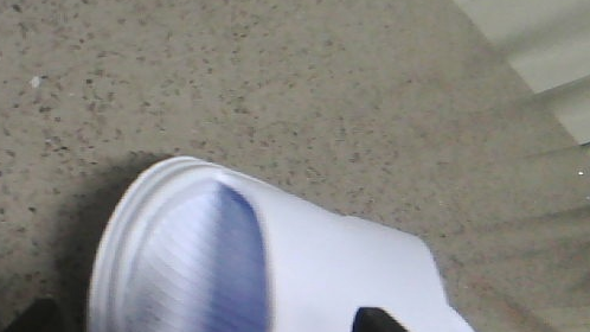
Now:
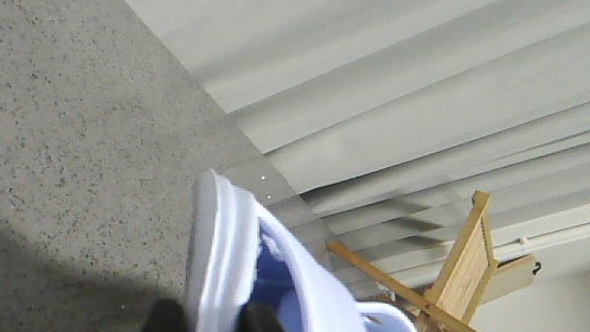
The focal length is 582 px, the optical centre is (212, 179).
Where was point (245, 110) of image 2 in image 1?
[563, 89]
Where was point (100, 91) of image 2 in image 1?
[397, 61]
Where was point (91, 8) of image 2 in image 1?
out of view
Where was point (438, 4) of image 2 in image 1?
out of view
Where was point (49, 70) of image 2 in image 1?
[346, 36]
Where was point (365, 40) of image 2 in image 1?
out of view
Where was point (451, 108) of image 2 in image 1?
out of view
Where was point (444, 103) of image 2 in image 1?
out of view
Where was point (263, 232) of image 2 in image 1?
moved
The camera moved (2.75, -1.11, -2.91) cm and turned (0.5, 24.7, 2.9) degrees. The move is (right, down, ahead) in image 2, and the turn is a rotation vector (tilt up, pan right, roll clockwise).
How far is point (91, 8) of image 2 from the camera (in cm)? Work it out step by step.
Same point in image 1: out of view, so can't triangulate
Estimated depth ≈ 45.6 cm
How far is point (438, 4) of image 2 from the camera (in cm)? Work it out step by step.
Same point in image 1: out of view, so can't triangulate
Estimated depth ≈ 60.0 cm
